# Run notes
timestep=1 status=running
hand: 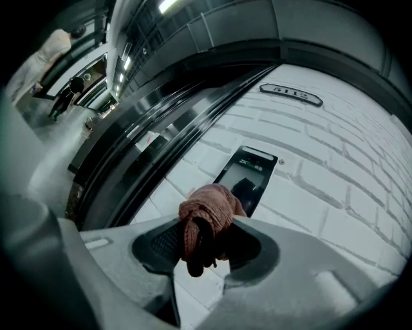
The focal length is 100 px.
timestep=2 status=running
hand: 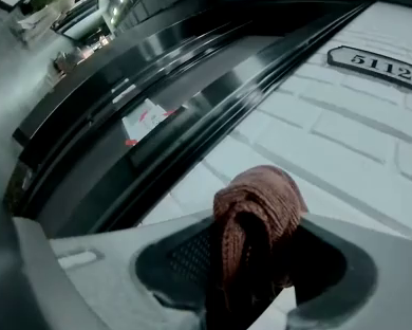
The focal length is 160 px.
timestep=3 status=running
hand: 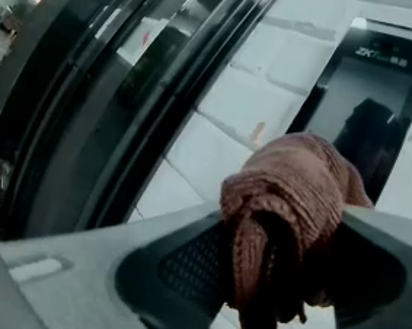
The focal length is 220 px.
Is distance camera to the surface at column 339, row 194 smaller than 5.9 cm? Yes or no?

No

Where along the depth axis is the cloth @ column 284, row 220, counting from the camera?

7.7 cm

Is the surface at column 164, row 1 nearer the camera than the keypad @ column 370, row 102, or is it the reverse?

The keypad @ column 370, row 102

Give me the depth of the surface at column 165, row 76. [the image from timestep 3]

22.0 cm

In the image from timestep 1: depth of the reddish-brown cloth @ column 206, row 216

7.2 cm

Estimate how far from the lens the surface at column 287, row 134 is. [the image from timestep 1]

18.3 cm

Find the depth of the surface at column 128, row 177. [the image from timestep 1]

20.3 cm

